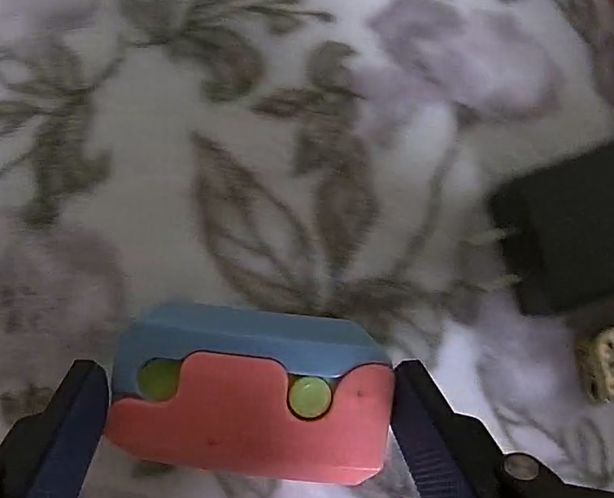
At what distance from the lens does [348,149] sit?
146 mm

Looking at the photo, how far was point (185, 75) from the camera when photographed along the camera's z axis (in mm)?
148

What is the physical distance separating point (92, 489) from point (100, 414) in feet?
0.150

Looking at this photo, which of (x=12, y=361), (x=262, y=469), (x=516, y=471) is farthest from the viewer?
(x=12, y=361)

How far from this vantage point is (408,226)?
143mm

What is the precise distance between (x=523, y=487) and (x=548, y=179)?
0.260ft

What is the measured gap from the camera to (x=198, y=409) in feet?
0.368

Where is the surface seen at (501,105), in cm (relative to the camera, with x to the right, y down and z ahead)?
(6.4, -4.6, 14.9)

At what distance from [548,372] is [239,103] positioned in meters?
0.126

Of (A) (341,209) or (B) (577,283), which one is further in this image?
(A) (341,209)

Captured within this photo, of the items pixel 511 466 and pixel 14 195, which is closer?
pixel 511 466

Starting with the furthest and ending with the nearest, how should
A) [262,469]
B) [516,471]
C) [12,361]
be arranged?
[12,361] > [262,469] > [516,471]

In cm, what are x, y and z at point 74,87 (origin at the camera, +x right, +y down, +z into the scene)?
(-7.6, -5.4, 14.7)

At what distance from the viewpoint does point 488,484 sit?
73 mm

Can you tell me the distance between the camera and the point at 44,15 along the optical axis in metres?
0.151

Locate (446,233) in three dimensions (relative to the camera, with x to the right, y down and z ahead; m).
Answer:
(0.041, -0.004, 0.143)

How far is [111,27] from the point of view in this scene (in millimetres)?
150

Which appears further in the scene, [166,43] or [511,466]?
[166,43]

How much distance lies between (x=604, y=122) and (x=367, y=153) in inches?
3.51

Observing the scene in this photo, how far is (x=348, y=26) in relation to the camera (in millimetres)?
152

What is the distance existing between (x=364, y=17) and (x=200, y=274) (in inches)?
3.88

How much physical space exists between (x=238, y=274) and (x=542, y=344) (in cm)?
9.4

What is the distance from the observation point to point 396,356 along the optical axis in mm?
138
